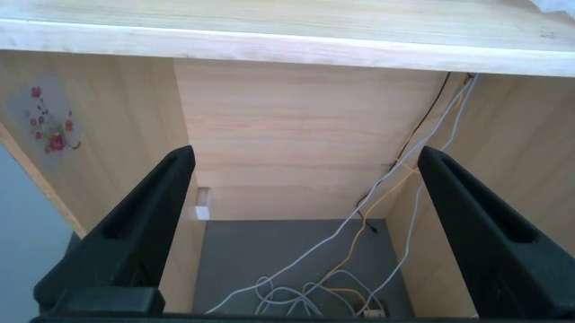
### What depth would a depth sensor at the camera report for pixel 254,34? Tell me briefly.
18.2 cm.

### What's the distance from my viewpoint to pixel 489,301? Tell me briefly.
Approximately 8.8 cm.

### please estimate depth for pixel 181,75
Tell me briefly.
It's roughly 67.2 cm from the lens.

